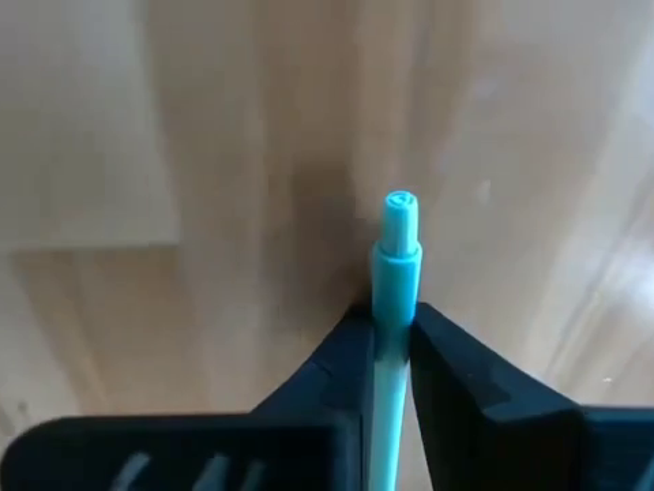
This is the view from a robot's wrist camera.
Find the distance between the spot at <191, 161> and the camera. [centimetres] A rough figure will do.

8 centimetres

Find the distance between the light blue pen located at <398, 253> and the camera. [centimetres] A rough figure will do.

9 centimetres

Which one is deeper in the image, the spot at <247, 362> or the spot at <360, 176>?

the spot at <247, 362>

Give the depth of the spot at <101, 191> relative to the camera. [centimetres] A rough figure will do.

8 centimetres

Straight-line distance, the spot at <191, 161> to the light blue pen located at <398, 253>? [centimetres] A rough figure will do.

4 centimetres

How far away does the spot at <427, 82> sit from the point where this was shot? [centimetres] A rough figure will do.

8 centimetres

i need the depth for the spot at <589, 186>
[centimetres] A rough figure will do.

9 centimetres

How far away does the spot at <405, 78> sit from the point where this was shot? [centimetres] A rough figure will do.

8 centimetres

